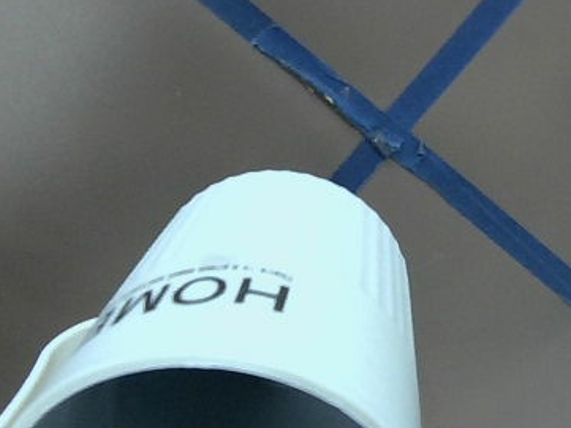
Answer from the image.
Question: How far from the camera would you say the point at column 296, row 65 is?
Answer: around 23.0 cm

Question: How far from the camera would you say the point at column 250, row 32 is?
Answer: around 22.8 cm

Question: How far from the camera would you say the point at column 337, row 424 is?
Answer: around 20.6 cm

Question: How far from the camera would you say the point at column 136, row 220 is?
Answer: around 24.1 cm

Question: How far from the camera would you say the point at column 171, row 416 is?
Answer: around 19.7 cm

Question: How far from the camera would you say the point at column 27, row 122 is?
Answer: around 23.4 cm

